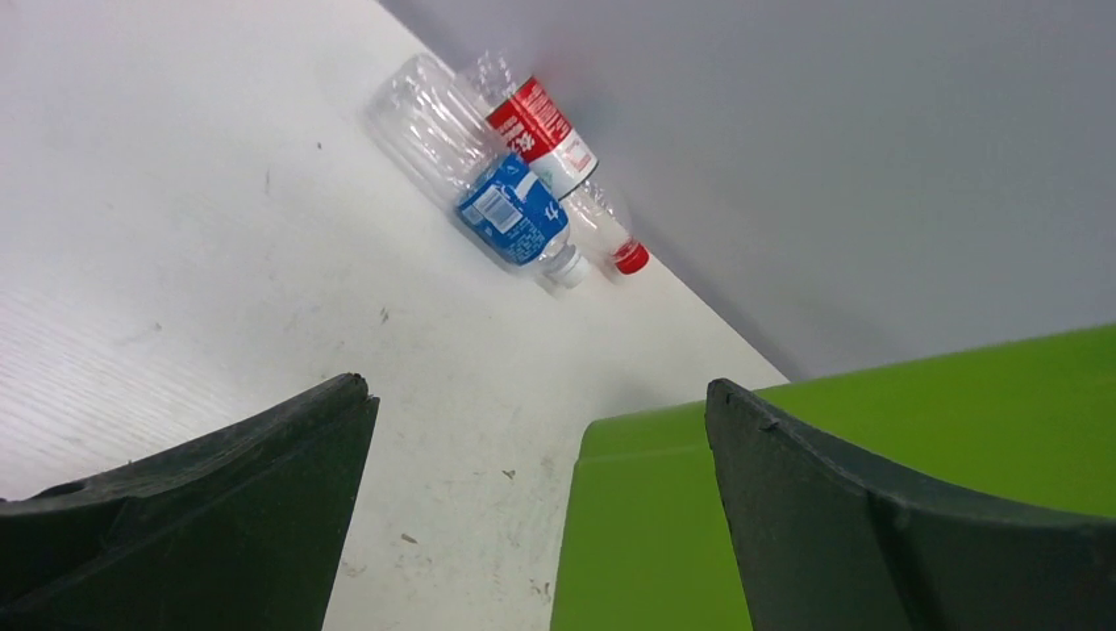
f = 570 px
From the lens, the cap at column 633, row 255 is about 552 millimetres away.
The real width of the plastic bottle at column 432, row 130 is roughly 71 millimetres.
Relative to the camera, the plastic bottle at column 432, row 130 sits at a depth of 462 millimetres.
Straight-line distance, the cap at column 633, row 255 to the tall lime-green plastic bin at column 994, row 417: 338 millimetres.
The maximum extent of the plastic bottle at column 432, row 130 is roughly 222 millimetres.
